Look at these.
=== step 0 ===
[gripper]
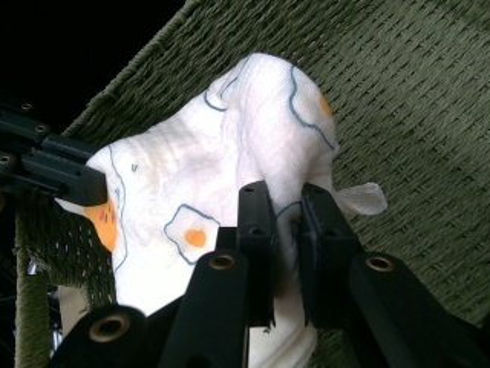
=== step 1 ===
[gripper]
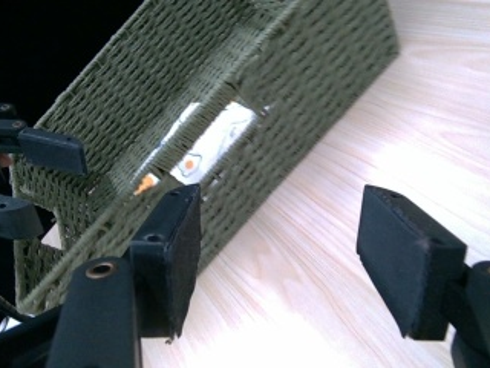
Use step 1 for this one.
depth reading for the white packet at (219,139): 0.350 m
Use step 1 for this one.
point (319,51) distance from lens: 0.272 m
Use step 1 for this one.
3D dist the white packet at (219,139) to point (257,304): 0.169 m
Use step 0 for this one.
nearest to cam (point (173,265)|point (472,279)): point (173,265)
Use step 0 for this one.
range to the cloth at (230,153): 0.150 m
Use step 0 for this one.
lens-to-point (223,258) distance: 0.073 m
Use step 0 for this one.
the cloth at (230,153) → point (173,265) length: 0.054 m
